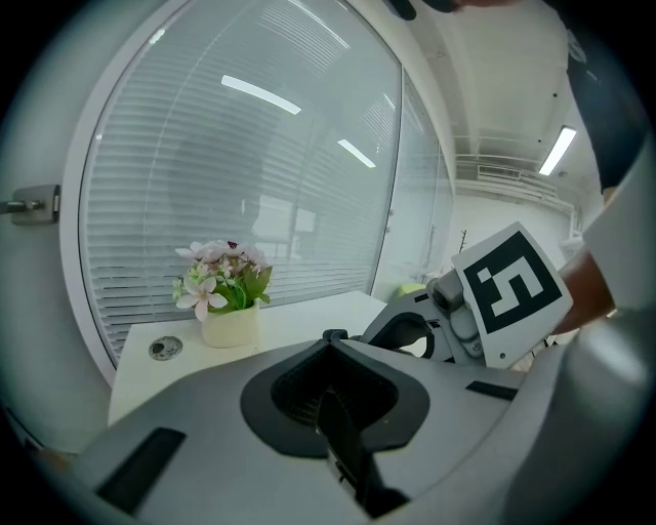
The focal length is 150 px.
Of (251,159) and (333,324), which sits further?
(333,324)

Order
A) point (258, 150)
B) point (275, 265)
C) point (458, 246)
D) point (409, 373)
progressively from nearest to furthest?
point (409, 373) < point (258, 150) < point (275, 265) < point (458, 246)

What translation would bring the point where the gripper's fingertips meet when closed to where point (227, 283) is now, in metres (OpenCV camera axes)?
(-0.179, -0.022, 0.127)

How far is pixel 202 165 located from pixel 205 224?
0.132 meters

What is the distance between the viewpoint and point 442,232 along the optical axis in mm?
2211

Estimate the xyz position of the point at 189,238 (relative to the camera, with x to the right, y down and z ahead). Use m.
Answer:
(-0.309, -0.060, 0.276)

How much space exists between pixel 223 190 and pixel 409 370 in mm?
430

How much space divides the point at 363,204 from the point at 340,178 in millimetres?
169

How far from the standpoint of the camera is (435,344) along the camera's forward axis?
0.376 feet

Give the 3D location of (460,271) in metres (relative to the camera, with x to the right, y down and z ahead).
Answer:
(0.107, 0.005, 0.101)

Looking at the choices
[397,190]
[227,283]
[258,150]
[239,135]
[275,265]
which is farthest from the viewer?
[397,190]

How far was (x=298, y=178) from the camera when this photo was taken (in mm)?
416

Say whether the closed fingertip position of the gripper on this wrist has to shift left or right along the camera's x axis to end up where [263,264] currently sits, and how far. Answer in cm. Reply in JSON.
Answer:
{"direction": "left", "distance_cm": 13.8}

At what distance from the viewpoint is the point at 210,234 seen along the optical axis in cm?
30.7

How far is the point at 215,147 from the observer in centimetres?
25.1

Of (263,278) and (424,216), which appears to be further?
(424,216)

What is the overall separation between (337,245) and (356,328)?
0.320 metres

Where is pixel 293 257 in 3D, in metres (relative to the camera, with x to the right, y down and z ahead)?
(-0.106, -0.023, 0.481)

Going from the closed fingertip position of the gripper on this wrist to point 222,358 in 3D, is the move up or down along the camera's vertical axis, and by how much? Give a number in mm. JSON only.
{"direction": "down", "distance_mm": 115}

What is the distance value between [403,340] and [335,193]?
1.653 ft

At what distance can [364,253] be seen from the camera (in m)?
0.740

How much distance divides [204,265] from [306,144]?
1.413ft

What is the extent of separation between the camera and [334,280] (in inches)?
25.23

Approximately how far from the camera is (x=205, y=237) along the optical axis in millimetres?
301

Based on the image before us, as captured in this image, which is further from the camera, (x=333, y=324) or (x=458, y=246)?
(x=458, y=246)

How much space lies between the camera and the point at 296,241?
0.473 metres

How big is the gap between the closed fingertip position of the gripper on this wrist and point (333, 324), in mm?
329
